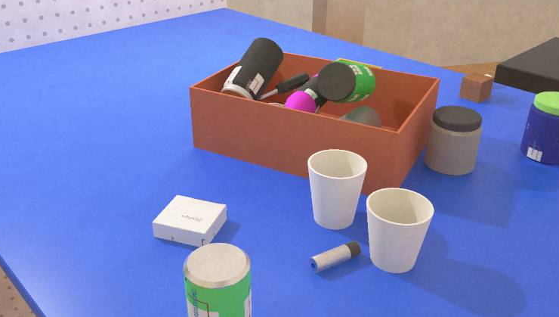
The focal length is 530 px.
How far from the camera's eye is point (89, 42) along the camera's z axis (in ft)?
5.11

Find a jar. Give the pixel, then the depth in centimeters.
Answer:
[553,128], 90.1 centimeters

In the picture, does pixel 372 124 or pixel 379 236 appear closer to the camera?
pixel 379 236

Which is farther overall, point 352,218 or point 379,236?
point 352,218

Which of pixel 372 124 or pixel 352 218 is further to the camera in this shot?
pixel 372 124

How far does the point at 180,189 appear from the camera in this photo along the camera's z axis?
85.6cm

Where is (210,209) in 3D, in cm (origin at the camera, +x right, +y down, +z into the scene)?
(-10.0, 7.4, 76.1)

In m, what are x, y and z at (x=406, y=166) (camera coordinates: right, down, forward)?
(0.211, 0.014, 0.879)

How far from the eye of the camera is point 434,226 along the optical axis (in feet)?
2.54

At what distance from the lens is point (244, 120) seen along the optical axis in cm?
90.0

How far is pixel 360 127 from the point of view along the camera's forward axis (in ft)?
2.62

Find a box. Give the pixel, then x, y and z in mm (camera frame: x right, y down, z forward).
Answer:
(189, 221), at (-125, 88, 736)

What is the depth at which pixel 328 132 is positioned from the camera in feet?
2.72

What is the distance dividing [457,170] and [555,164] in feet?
0.63

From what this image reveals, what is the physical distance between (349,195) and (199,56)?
85.7 centimetres

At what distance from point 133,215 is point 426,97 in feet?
1.70

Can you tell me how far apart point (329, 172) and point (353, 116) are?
0.15 meters

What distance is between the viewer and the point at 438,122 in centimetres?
87.4

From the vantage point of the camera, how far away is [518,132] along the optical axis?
105.3cm
